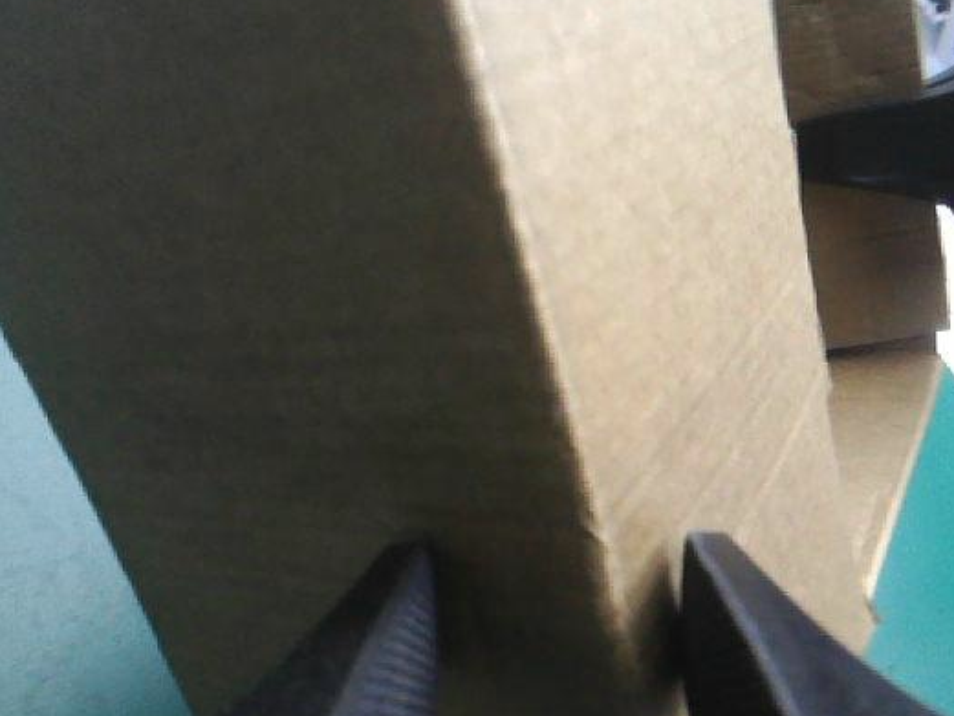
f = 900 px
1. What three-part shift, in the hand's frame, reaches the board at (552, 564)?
left by 1 millimetre, then up by 11 millimetres, then back by 8 millimetres
